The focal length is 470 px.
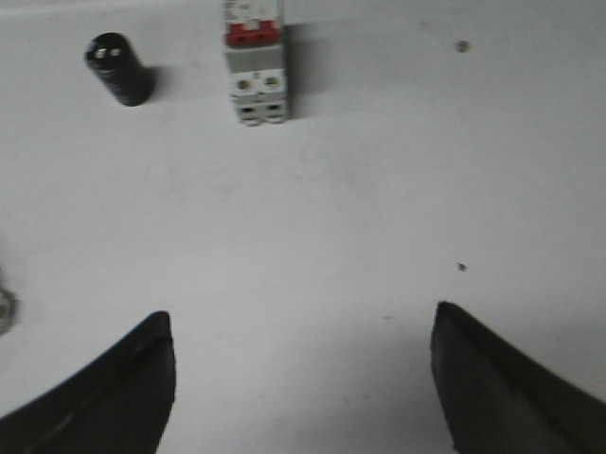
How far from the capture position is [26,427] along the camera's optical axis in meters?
0.068

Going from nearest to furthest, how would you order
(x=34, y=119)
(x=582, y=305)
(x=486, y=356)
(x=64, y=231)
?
(x=486, y=356)
(x=582, y=305)
(x=64, y=231)
(x=34, y=119)

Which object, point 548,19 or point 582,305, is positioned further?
point 548,19

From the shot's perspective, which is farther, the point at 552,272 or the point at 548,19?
the point at 548,19

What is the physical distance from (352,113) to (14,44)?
0.870 feet

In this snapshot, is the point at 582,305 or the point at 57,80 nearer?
the point at 582,305

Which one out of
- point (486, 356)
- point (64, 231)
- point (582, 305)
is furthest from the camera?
point (64, 231)

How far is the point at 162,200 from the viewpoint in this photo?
0.325 m

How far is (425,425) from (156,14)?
1.137ft

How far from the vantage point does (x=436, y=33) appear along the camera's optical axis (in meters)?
0.353

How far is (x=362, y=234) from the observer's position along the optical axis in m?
0.313

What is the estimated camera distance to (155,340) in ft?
0.323

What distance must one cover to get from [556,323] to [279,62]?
23.7 centimetres

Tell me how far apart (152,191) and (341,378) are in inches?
7.01

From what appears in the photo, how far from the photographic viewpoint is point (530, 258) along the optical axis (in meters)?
0.304

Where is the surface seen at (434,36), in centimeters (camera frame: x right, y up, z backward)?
(10.1, 13.5, -35.3)

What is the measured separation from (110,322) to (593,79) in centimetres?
37.5

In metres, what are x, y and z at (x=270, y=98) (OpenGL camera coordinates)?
(-0.019, 0.077, -0.305)

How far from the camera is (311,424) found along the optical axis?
0.928 ft

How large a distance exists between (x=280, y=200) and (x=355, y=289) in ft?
0.258

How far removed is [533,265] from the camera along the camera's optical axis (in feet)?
0.995

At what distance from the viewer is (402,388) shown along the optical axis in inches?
11.27

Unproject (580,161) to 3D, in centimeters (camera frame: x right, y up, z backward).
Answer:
(19.2, 3.8, -32.2)
